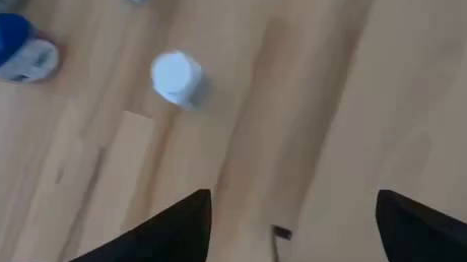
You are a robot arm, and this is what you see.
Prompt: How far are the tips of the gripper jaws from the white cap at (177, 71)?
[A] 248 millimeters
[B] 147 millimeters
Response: A

